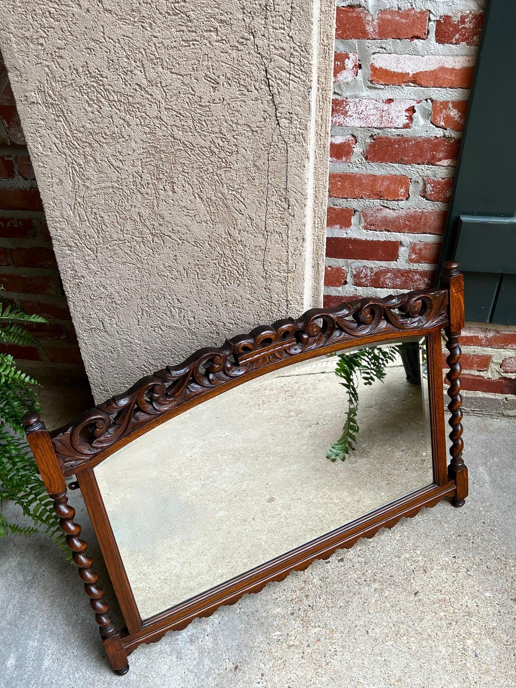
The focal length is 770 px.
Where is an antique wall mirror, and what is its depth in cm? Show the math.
Location: (258, 457)
Edge pixels: (73, 557), (458, 351)
Size in the image = sqrt((458 - 73)^2 + (557 - 351)^2) = 437 px
Real size: about 90.6 cm
Distance from the camera = focal length * real size / size in the image = 770 * 90.6 / 437 = 159.6 cm
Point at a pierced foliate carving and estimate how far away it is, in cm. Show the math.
Location: (242, 363)
Edge pixels: (52, 440), (440, 289)
Size in the image = sqrt((440 - 52)^2 + (440 - 289)^2) = 416 px
Real size: about 78.7 cm
Distance from the camera = focal length * real size / size in the image = 770 * 78.7 / 416 = 145.7 cm
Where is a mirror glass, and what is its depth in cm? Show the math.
Location: (267, 468)
Edge pixels: (119, 547), (427, 385)
Size in the image = sqrt((427 - 119)^2 + (547 - 385)^2) = 348 px
Real size: about 73.4 cm
Distance from the camera = focal length * real size / size in the image = 770 * 73.4 / 348 = 162.4 cm
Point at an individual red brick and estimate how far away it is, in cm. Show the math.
Location: (421, 71)
Edge pixels: (371, 68), (471, 72)
Size in the image = sqrt((471 - 371)^2 + (72 - 68)^2) = 100 px
Real size: about 21.0 cm
Distance from the camera = focal length * real size / size in the image = 770 * 21.0 / 100 = 161.7 cm
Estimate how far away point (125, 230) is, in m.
1.464
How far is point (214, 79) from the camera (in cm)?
133.1
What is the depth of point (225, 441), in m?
1.585
